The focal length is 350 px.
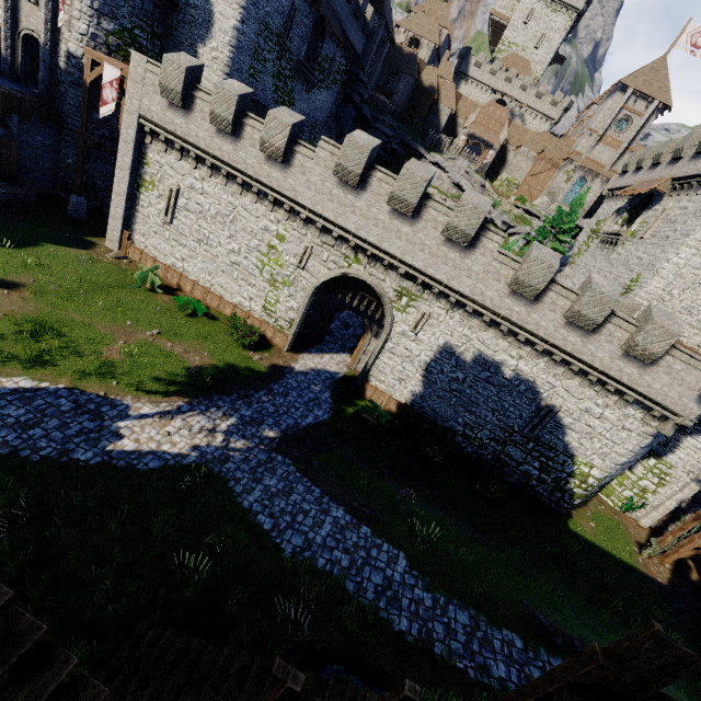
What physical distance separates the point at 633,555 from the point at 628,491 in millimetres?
4594

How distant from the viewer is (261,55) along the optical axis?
2492cm

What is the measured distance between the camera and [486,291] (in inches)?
682

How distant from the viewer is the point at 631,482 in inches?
930

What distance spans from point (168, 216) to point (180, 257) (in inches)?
96.4

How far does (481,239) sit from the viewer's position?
16.5m

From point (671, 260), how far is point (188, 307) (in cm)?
2962

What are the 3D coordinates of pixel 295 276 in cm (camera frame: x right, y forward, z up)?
(-320, 2027, 427)

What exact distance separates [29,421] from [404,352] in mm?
16288

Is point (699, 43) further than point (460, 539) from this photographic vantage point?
Yes

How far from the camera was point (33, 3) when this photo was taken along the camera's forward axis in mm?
20844

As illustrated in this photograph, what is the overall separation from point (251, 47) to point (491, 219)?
33207 mm

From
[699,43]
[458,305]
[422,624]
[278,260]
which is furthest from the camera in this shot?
[699,43]

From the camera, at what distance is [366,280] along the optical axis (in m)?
19.0

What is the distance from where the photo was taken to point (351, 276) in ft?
63.0

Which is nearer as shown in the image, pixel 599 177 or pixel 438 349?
pixel 438 349

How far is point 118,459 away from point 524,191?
59.3 metres

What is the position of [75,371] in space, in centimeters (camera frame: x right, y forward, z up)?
(-1093, 1391, -85)

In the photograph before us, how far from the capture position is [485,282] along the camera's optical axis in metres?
17.2

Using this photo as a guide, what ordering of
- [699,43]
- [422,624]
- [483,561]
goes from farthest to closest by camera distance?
[699,43] > [483,561] > [422,624]

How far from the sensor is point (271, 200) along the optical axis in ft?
61.7

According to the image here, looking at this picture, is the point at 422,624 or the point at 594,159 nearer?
the point at 422,624

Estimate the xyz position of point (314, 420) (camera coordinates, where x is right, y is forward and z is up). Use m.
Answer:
(-1.82, 17.94, -3.56)
